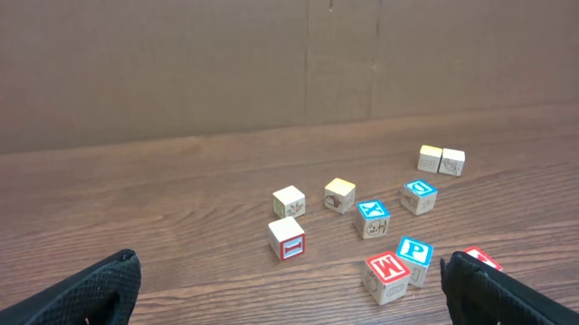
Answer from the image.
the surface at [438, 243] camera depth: 0.330 m
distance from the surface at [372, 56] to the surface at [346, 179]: 0.293 m
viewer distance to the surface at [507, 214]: 0.370 m
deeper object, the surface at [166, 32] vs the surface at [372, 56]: the surface at [372, 56]
